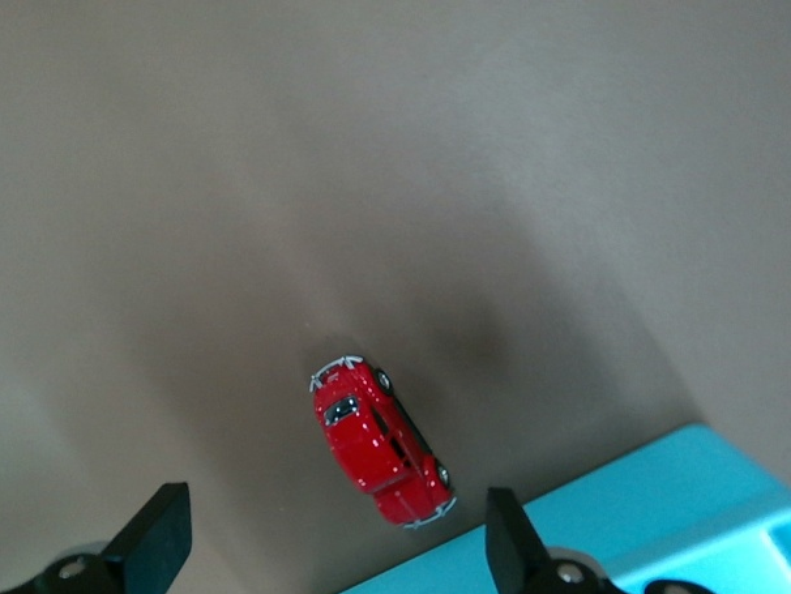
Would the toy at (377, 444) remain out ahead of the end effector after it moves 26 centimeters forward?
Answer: no
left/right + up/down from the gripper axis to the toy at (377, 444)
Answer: right by 1.3 centimeters; down by 2.7 centimeters
